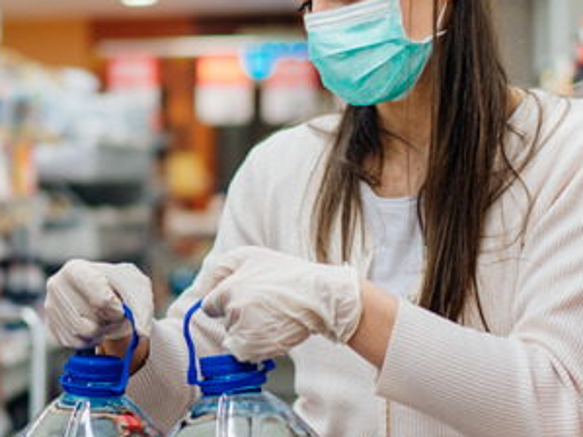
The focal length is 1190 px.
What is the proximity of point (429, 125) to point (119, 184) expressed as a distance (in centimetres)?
603

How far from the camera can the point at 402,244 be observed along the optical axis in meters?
1.45

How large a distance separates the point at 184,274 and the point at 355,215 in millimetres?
6613

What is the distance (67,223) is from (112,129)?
3.57ft

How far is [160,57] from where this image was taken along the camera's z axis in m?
12.3

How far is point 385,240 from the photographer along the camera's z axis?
1.46 meters

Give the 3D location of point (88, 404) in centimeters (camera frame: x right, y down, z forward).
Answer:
(-19, 17, 110)

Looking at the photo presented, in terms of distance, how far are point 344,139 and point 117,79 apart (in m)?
10.9

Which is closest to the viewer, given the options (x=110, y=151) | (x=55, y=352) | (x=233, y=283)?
(x=233, y=283)

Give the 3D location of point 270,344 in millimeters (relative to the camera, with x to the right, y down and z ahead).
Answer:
(-19, 110, 1041)

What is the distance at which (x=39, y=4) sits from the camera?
10.9 m

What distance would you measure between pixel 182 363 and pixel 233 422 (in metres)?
0.28

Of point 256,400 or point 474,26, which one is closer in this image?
point 256,400

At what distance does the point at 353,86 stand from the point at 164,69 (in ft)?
36.7

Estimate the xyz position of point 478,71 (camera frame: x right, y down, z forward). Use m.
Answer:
(0.23, -0.18, 1.48)

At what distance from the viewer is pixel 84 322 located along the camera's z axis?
1151 mm

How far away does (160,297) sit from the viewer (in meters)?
8.69

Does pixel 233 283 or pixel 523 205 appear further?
pixel 523 205

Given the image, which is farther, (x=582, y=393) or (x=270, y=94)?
(x=270, y=94)

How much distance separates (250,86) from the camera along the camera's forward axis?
1228cm

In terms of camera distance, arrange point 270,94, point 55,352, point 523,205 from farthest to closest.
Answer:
point 270,94 → point 55,352 → point 523,205

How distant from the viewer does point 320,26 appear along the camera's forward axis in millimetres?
1465

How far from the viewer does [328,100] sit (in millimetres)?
1893
